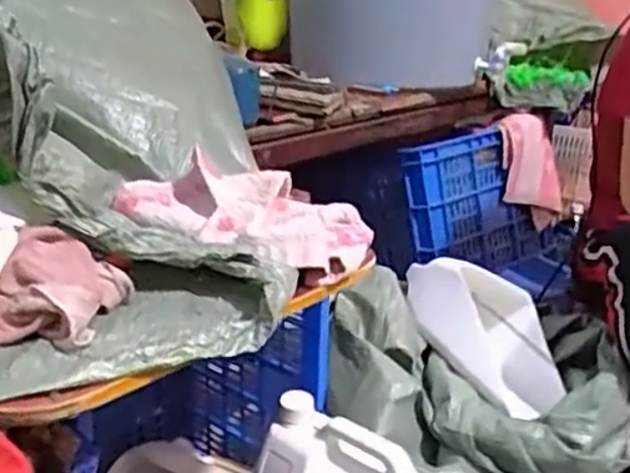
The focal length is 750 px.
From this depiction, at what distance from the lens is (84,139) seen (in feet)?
2.63

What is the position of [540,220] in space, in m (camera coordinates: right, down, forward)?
(0.497, -0.036, 1.648)

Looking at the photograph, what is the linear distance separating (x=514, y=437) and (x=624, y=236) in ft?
1.13

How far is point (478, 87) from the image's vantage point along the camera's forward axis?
157.8 cm

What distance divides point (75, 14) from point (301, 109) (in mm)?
386

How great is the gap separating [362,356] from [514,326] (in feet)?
1.12

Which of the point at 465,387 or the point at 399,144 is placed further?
the point at 399,144

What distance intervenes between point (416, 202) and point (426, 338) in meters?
0.46

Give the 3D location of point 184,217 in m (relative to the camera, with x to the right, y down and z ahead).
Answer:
(-0.134, -0.019, 0.768)

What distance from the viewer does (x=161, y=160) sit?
0.84 meters

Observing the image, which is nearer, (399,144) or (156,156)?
(156,156)

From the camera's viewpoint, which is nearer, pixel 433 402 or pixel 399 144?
pixel 433 402

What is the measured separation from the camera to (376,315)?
1036 millimetres

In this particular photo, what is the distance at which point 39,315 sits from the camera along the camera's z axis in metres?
0.60

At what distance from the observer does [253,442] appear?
3.683ft

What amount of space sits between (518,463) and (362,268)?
0.35 meters

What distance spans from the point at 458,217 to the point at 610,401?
2.035 ft

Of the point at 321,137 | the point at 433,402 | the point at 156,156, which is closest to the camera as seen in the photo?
the point at 156,156

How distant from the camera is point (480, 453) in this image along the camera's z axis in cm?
92.2

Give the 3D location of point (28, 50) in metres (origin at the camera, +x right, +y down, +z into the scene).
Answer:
(-0.249, -0.162, 0.656)

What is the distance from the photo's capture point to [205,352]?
601mm

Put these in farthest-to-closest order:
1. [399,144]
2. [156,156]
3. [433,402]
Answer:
1. [399,144]
2. [433,402]
3. [156,156]

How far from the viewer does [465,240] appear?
1538 mm
